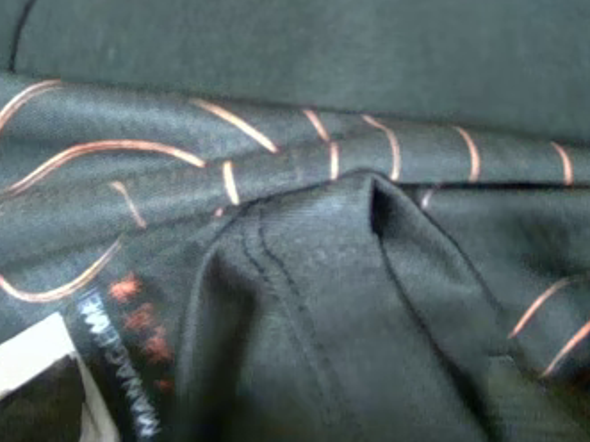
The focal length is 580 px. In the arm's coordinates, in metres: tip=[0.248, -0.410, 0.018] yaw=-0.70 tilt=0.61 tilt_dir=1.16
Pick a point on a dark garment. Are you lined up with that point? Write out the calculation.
Dark garment: at (469, 305)
Going straight down, the gripper lands at: (282, 384)
Offset right in the picture: about 0.030 m
Offset up in the picture: about 0.014 m
Picture right, in the arm's axes = (cos(yaw), sin(yaw)) = (cos(-0.70), sin(-0.70)) = (0.765, -0.644)
Picture up, in the arm's axes = (-sin(yaw), cos(yaw)) = (0.644, 0.765)
Move = offset right * picture right + offset up * picture up = 0.030 * (0.765, -0.644) + 0.014 * (0.644, 0.765) = (0.032, -0.009) m
Target = tip + move = (0.248, -0.410) + (0.032, -0.009) = (0.280, -0.419) m
Length of the move = sqrt(0.032^2 + (-0.009)^2) = 0.033 m
Lined up (within 0.02 m)? 0.033 >= 0.02, so no
